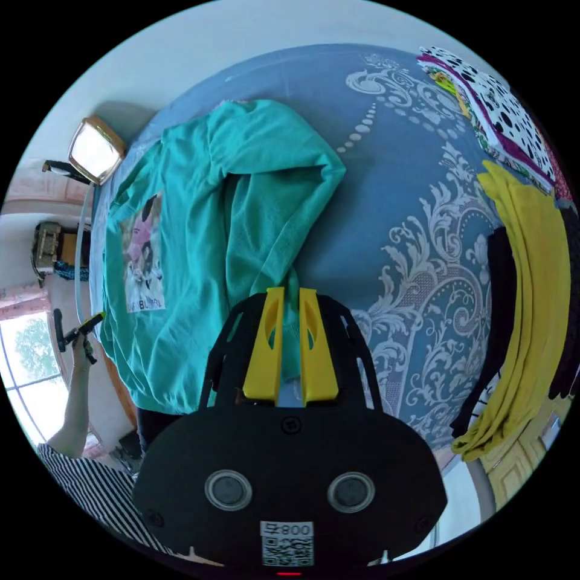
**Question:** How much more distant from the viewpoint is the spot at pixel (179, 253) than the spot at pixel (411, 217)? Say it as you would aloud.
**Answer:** ten centimetres

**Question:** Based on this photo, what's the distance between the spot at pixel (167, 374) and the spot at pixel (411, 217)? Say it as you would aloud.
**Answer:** fifty-three centimetres

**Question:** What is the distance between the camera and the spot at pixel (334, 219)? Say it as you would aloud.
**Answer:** twenty centimetres

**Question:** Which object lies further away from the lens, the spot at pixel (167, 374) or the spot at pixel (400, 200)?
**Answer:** the spot at pixel (167, 374)

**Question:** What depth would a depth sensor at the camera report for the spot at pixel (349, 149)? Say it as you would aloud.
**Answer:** eighteen centimetres

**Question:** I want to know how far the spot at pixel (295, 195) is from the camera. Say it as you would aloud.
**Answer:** twenty centimetres

